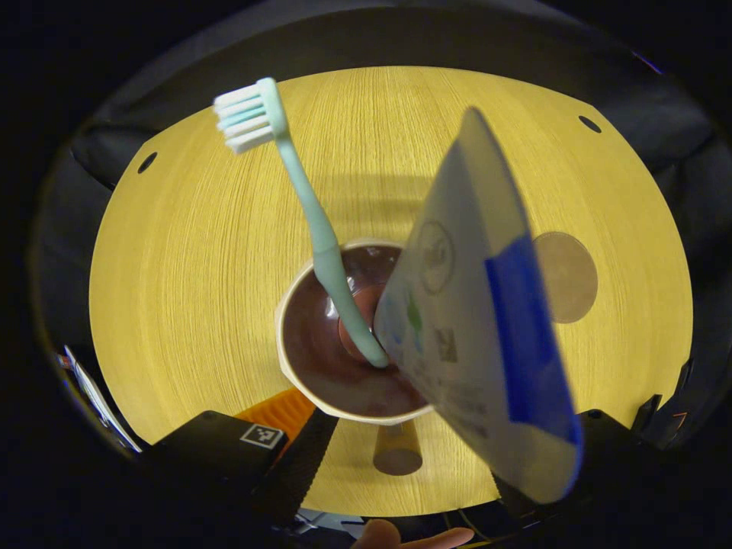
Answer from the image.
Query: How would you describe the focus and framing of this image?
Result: The image has a wide fisheye view with dark edges, and the nearest object is somewhat blurred.
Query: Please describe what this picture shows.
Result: A wide-angle view looks down on a light wood-grain table where a pale green toothbrush and a white and blue tube stand in a dark reddish-brown cup, with parts of a gripper near the lower edge.
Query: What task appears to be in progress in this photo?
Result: It appears that toiletries are being placed into or removed from a cup.
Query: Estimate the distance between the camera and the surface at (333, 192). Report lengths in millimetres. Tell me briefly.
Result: Looks like 249 millimeters.
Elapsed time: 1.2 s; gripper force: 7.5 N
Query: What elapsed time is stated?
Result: The stated elapsed time is 1.2 s.
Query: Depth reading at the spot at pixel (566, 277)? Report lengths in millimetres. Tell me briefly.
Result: About 200 millimeters.
